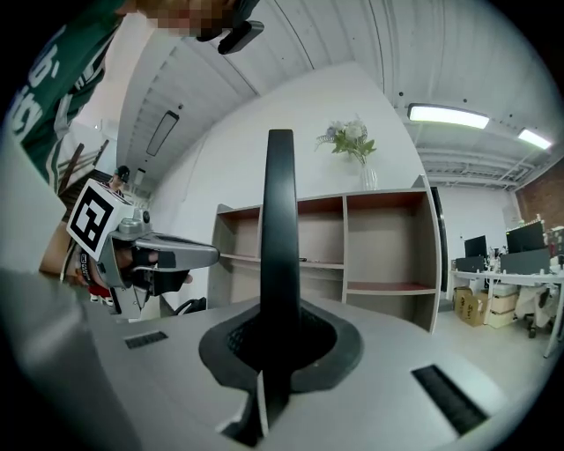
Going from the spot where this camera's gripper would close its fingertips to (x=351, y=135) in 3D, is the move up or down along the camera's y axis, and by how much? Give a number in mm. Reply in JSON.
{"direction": "up", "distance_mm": 365}

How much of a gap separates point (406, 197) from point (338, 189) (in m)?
0.266

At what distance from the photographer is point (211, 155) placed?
124.9cm

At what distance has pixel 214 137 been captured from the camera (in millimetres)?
1398

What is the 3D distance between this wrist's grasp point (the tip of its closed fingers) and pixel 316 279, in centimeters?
44.2

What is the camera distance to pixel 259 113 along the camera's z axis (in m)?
1.031

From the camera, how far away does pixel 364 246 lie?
0.444 meters

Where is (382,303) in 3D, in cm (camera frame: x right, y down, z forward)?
(34.5, 27.3, 36.2)

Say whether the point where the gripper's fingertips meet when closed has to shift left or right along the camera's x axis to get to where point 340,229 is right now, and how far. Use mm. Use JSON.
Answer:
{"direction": "right", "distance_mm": 230}

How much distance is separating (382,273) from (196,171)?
1.870m

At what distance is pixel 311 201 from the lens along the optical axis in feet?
1.486

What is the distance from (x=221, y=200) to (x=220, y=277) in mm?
552

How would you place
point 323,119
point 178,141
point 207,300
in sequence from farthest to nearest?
point 178,141
point 323,119
point 207,300

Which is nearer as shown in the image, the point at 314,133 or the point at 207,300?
the point at 207,300

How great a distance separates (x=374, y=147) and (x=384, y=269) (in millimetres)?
525

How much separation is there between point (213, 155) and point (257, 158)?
0.742 meters

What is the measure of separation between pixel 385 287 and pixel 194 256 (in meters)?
0.469

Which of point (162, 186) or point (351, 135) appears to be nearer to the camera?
point (351, 135)

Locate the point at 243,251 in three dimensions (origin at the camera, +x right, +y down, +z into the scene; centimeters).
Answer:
(-22.1, 14.3, 70.2)

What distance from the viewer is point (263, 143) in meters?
0.859

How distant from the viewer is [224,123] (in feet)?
4.586

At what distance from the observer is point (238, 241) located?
0.737 metres

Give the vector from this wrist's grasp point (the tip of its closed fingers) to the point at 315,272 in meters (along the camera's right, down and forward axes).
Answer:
(0.131, 0.131, 0.387)

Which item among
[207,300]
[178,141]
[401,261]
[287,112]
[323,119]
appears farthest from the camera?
[178,141]

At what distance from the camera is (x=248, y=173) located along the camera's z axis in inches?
33.36

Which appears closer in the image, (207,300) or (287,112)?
(207,300)

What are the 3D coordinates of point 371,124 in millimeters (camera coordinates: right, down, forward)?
(452, -523, 517)
